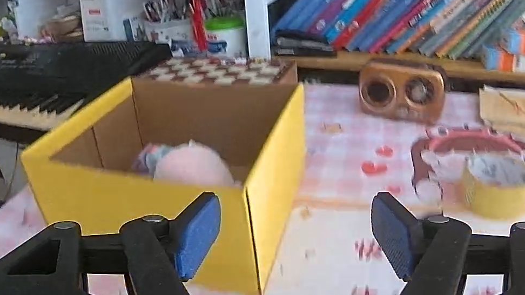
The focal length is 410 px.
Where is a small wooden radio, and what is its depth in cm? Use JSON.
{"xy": [403, 90], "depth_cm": 60.0}
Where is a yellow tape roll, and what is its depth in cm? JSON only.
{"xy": [511, 198], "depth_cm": 37.6}
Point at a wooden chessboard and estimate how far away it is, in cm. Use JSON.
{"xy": [193, 71], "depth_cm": 73.9}
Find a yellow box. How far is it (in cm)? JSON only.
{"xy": [79, 168], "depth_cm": 30.0}
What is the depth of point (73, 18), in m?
1.037
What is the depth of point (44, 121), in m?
0.634
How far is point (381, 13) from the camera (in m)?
0.788
